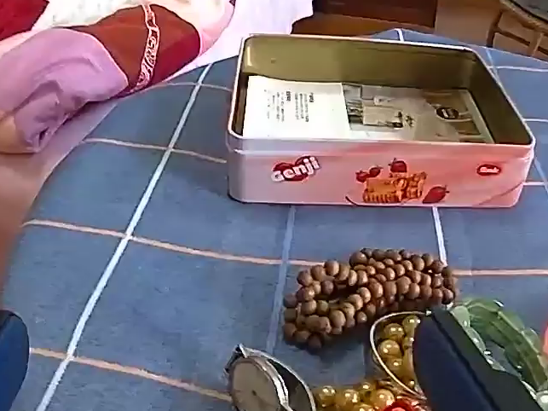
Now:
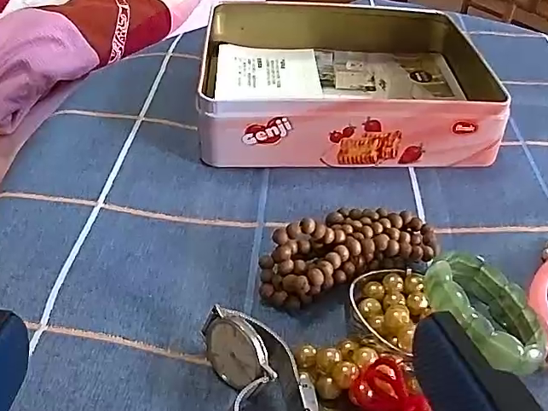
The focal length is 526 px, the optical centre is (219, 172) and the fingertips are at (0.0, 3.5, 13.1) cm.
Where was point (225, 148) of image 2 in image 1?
[253, 184]
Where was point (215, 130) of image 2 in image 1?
[243, 166]
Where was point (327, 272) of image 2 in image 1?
[349, 313]
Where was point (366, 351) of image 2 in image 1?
[383, 393]
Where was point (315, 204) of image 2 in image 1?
[340, 243]
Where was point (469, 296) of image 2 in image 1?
[486, 341]
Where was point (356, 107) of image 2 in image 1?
[383, 147]
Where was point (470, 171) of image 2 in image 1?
[492, 212]
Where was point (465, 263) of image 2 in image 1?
[484, 307]
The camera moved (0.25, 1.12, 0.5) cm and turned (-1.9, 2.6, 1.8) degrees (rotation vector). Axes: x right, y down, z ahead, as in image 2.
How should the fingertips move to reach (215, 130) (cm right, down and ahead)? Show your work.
Match in image 1: (243, 166)
Lens distortion: too large to triangulate
Estimated depth ≈ 30.6 cm
Right of the camera = (x - centre x) * depth / focal length = (215 - 219) * 30.6 / 526 = -0.2 cm
Down from the camera = (y - centre y) * depth / focal length = (130 - 172) * 30.6 / 526 = -2.4 cm
Offset = (right, down, depth) - fingertips = (-0.2, -2.4, 30.6) - (0.0, 3.5, 13.1) = (-0.2, -5.9, 17.5) cm
Between the fingers? no
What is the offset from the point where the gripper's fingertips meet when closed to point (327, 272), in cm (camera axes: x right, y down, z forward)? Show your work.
Match in image 1: (349, 313)
Lens distortion: too large to triangulate
Estimated depth ≈ 23.1 cm
Right of the camera ≈ 4.9 cm
Down from the camera ≈ 4.5 cm
Offset = (right, down, depth) - fingertips = (4.9, 4.5, 23.1) - (0.0, 3.5, 13.1) = (4.9, 1.0, 10.0) cm
Between the fingers? no
